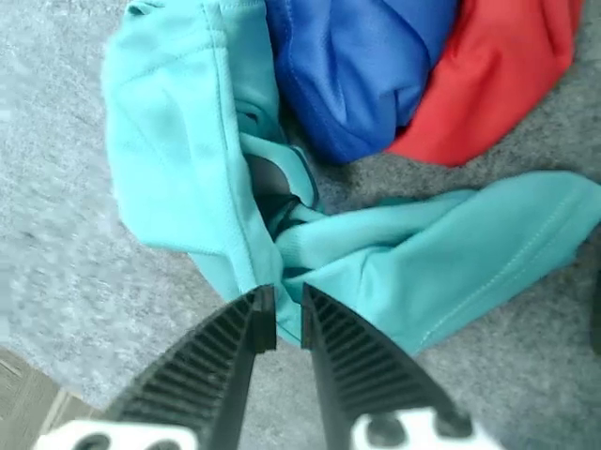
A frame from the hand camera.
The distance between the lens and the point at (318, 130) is 0.21m.
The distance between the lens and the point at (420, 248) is 0.18m.
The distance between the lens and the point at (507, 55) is 0.16m.
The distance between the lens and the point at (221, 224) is 0.16m.
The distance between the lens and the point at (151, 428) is 0.08m.
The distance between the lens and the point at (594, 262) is 0.20m.
